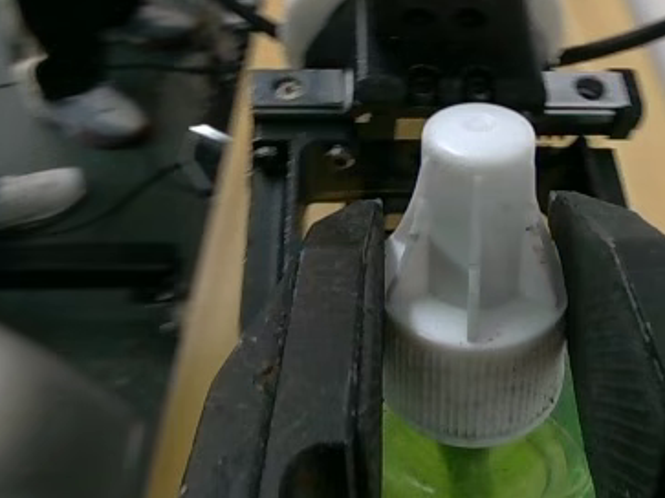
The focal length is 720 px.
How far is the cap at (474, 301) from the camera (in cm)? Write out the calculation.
Physical size ≈ 4.5 cm
Edge pixels: (472, 446), (479, 105)
Size in pixels = √((479 - 472)² + (446 - 105)²) = 341 px
Depth = focal length · physical size / size in pixels = 720 · 4.5 / 341 = 9.5 cm
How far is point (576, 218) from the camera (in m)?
0.089
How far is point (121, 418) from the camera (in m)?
0.402
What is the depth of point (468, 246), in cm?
8.5
